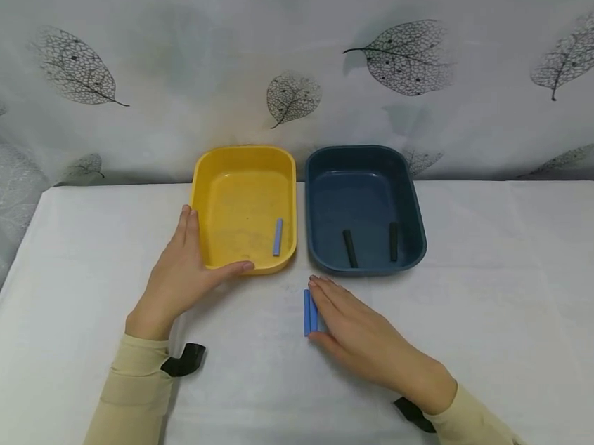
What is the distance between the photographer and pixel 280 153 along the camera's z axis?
0.564 m

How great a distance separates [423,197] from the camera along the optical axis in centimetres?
58.8

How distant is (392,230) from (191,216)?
316 mm

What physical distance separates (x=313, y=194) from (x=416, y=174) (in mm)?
195

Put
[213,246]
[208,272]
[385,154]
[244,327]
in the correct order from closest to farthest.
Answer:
[208,272] → [244,327] → [213,246] → [385,154]

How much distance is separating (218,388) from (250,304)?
0.425 ft

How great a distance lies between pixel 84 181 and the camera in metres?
0.641

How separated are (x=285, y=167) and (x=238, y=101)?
0.470 ft

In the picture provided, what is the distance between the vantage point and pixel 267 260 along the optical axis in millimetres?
520

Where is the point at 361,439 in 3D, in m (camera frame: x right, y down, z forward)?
(0.080, 0.300, 0.406)

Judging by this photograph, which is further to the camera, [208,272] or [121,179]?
[121,179]

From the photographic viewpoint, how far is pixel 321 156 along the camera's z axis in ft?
1.984

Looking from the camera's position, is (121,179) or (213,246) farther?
(121,179)

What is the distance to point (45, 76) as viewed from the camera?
0.388m

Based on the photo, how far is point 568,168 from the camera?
627 millimetres

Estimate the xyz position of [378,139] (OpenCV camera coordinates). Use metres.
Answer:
(0.131, -0.149, 0.546)

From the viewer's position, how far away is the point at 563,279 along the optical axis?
1.623 feet

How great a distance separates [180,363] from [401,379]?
25.7 centimetres

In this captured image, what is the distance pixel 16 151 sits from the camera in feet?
1.714

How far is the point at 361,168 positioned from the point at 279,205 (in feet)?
0.544

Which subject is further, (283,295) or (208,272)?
(283,295)

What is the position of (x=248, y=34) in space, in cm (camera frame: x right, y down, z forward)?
(-5.5, -23.6, 38.2)

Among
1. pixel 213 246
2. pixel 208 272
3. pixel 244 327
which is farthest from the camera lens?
pixel 213 246
